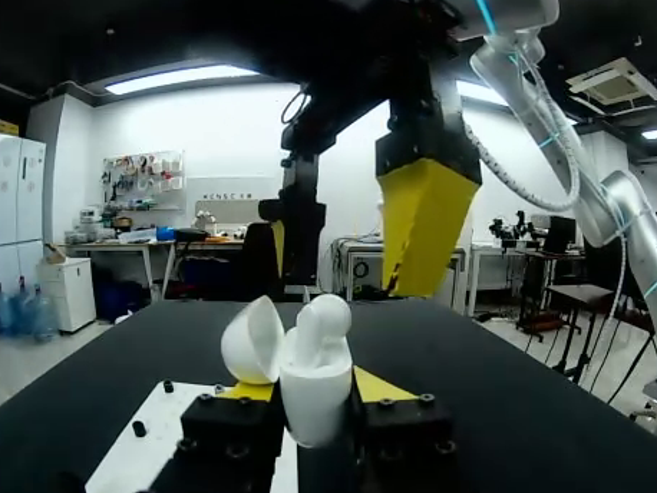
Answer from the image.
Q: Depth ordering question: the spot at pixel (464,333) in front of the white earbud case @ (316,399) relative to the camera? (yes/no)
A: No.
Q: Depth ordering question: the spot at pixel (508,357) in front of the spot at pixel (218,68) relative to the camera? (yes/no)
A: Yes.
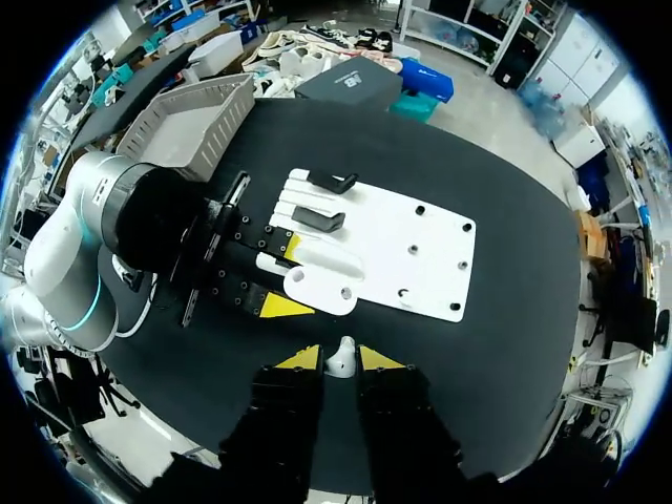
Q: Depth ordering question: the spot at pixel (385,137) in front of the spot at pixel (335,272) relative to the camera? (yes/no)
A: No.
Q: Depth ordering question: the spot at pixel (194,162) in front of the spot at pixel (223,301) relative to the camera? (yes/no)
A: No.
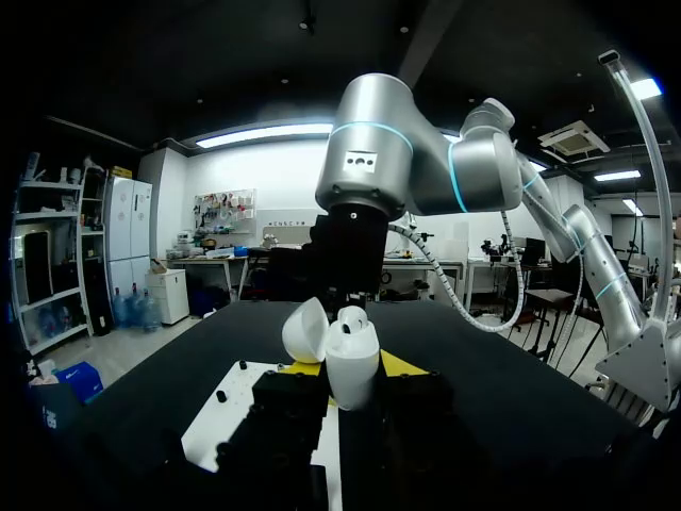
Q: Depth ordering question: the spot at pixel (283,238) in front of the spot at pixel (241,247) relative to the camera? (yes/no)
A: No.
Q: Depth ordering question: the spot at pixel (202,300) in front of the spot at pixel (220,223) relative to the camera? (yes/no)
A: Yes.
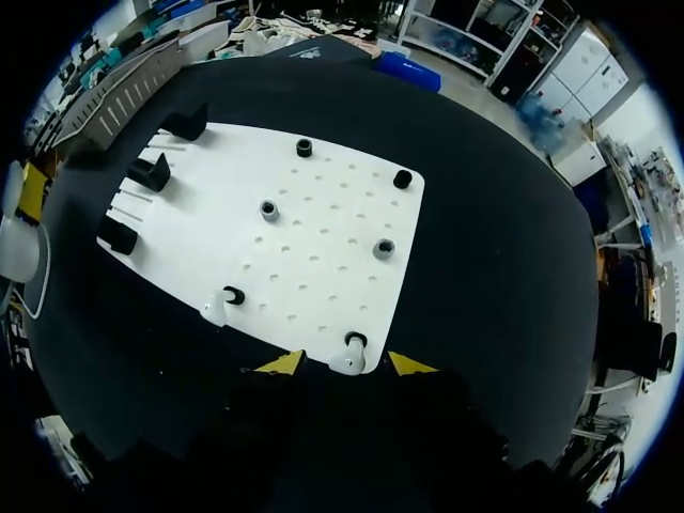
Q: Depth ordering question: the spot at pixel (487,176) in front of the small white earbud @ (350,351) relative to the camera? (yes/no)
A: No.
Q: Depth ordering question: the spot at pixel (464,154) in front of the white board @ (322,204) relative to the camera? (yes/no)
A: No.
